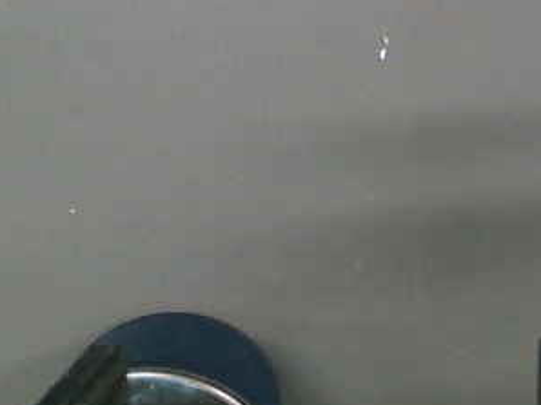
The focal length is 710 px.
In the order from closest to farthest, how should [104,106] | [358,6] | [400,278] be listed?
[358,6] < [104,106] < [400,278]

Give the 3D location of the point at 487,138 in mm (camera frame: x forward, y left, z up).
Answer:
(482, -154, 44)

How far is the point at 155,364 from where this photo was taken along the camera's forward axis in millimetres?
485

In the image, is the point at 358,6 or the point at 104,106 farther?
the point at 104,106

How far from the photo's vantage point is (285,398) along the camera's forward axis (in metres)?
0.557

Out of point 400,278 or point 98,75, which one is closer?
point 98,75

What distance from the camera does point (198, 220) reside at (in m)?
0.512

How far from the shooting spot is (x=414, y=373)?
21.48 inches

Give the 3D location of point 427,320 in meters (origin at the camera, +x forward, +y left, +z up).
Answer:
(0.531, -0.119, -0.088)

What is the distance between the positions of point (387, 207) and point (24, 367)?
28.7cm

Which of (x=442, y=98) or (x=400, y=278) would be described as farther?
(x=400, y=278)

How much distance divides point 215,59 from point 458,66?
165 mm

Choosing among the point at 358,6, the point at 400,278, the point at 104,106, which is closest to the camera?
the point at 358,6

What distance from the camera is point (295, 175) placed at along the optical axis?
0.498 m

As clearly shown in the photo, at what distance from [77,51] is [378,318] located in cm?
28.4

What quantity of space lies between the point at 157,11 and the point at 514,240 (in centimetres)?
30.0

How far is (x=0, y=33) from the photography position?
476mm

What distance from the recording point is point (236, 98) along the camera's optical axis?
0.482 m

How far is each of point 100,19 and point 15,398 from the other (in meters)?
0.286

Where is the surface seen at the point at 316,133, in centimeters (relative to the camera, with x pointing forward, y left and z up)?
(48.7, -3.3, 4.8)

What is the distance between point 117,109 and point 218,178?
0.082 metres

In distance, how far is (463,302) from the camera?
525 millimetres

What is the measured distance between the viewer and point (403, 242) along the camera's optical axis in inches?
20.11
